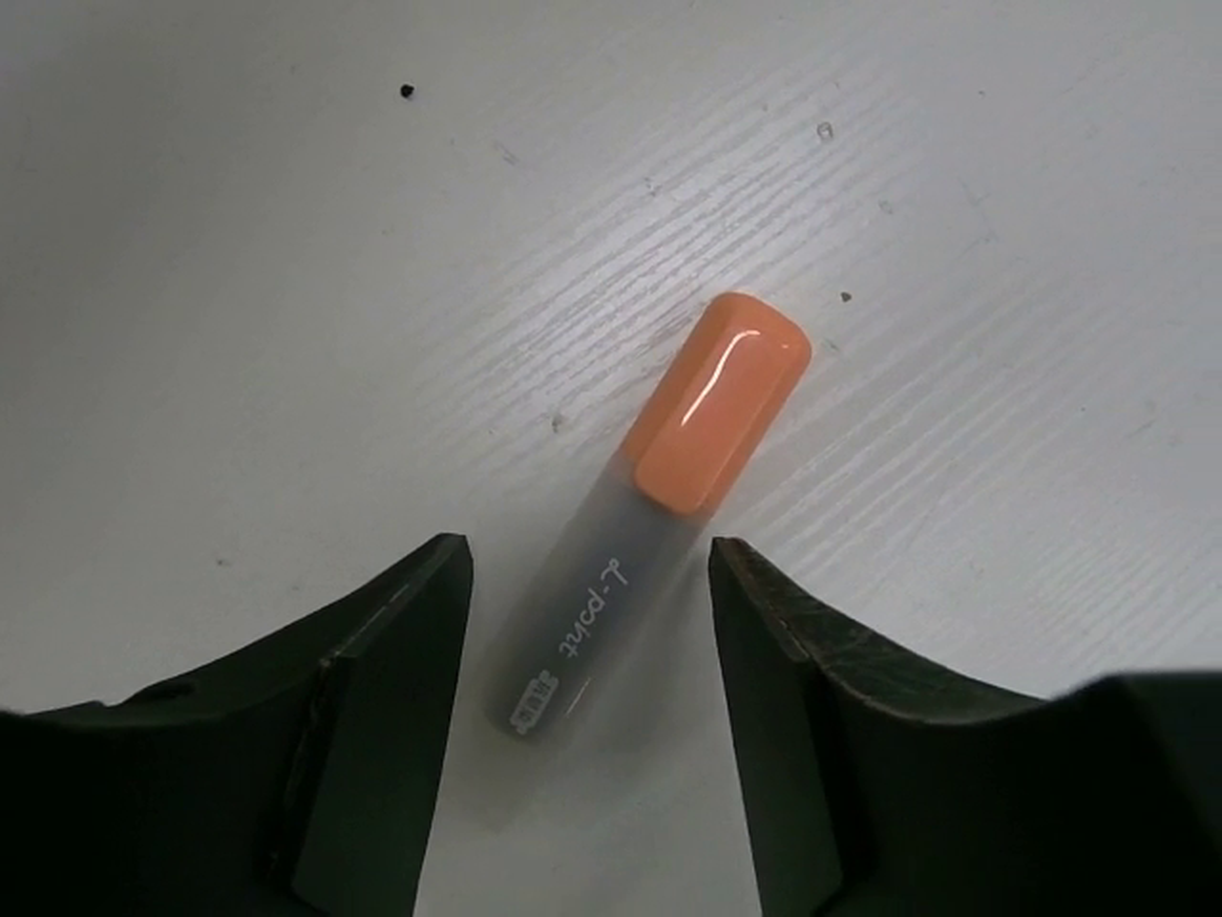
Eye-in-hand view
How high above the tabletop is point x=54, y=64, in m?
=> 0.000
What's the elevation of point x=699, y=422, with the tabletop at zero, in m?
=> 0.016
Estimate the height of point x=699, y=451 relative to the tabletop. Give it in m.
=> 0.016
